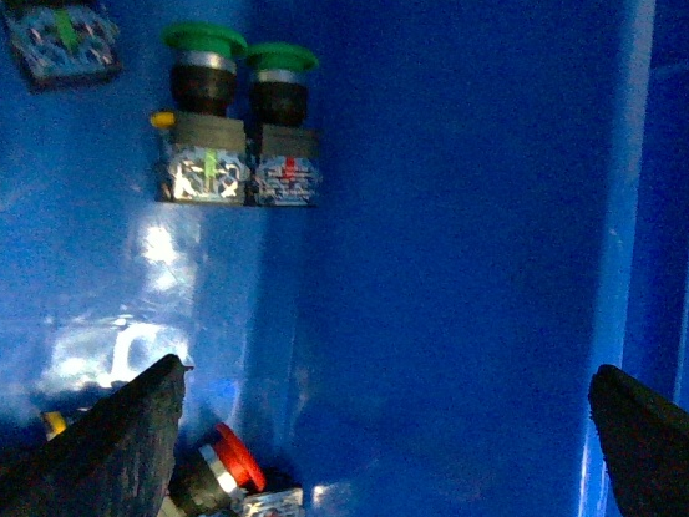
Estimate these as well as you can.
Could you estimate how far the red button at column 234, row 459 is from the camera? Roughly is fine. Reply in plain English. Maybe 22 cm.
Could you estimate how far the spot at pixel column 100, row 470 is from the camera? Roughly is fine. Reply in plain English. Maybe 7 cm.
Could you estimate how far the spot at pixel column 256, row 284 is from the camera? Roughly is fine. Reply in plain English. Maybe 26 cm.
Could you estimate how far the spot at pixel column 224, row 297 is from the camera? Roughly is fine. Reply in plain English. Maybe 25 cm.
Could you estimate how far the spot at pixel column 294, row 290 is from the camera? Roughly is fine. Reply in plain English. Maybe 26 cm.
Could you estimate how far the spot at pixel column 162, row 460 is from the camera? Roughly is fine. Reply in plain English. Maybe 9 cm.
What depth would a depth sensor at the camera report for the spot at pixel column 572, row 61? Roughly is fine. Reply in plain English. About 15 cm from the camera.
